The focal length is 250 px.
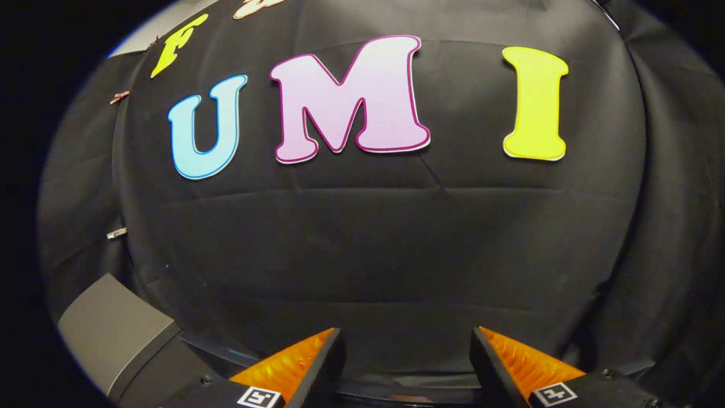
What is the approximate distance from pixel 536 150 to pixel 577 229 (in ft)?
0.818

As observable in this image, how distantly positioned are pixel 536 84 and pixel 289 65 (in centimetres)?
55.2

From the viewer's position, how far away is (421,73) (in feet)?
1.480

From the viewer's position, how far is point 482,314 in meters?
0.552

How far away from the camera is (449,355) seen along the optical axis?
0.614m

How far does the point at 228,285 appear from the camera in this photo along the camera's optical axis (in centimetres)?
73.4

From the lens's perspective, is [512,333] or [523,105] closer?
[523,105]

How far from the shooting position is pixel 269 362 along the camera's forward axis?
95 mm

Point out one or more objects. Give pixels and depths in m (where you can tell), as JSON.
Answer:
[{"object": "black cloth wall", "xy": [402, 257], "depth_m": 0.566}, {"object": "grey lid", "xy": [112, 327]}]

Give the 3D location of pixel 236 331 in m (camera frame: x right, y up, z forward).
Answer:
(-0.540, -0.551, 0.814)

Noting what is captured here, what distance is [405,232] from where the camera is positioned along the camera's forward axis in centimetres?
54.9

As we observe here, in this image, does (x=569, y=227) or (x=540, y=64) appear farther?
(x=569, y=227)

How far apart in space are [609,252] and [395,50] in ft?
2.567

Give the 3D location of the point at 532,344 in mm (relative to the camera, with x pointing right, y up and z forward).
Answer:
(517, -492, 541)

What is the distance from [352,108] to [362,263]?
403 millimetres

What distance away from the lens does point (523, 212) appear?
473mm

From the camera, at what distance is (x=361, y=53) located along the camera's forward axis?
0.464 m
